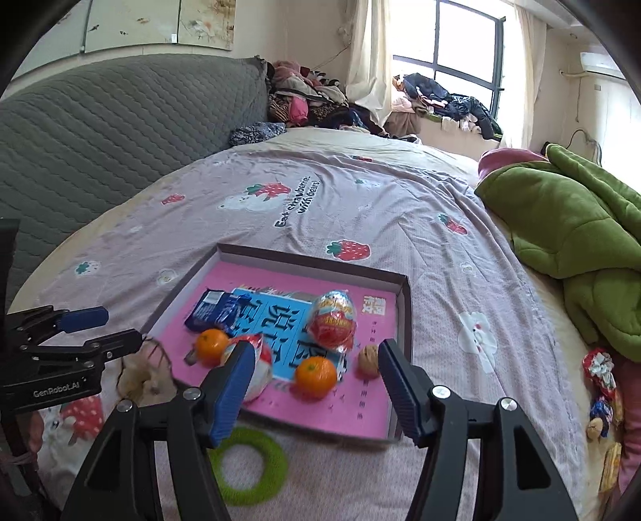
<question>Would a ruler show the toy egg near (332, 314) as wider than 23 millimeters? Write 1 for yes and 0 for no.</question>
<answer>1</answer>
